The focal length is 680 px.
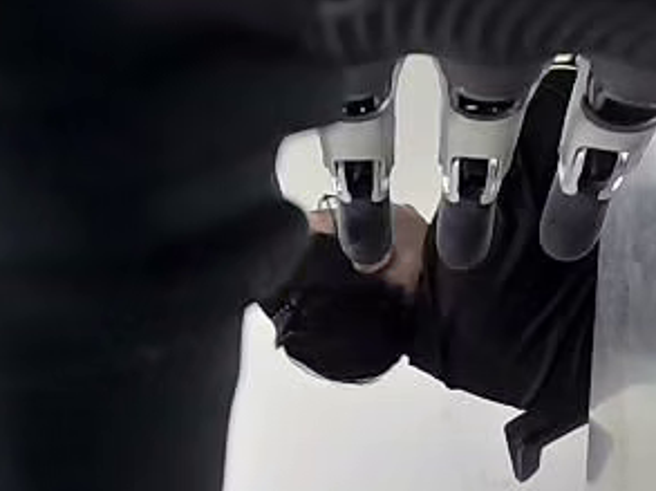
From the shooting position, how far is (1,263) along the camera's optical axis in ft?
0.161

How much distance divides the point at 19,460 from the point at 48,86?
29 mm

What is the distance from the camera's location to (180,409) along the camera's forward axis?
5.9cm

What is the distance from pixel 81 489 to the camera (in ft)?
0.185

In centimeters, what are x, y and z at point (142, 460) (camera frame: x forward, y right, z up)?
(5.8, -1.7, -1.9)

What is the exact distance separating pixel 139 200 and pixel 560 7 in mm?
45

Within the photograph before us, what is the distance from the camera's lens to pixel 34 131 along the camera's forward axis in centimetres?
4.7

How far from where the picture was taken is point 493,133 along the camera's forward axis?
6.07 inches

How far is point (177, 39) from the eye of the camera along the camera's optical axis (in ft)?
0.165

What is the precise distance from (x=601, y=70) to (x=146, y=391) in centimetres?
9.4

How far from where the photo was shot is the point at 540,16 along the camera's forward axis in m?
0.071

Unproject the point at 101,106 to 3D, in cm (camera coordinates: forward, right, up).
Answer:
(4.9, -1.5, 0.9)

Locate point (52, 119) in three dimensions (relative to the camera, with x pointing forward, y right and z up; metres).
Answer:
(0.048, -0.018, 0.008)

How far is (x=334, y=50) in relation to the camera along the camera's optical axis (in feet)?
0.209

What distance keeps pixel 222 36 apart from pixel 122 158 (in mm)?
11

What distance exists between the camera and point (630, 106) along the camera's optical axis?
0.131 m
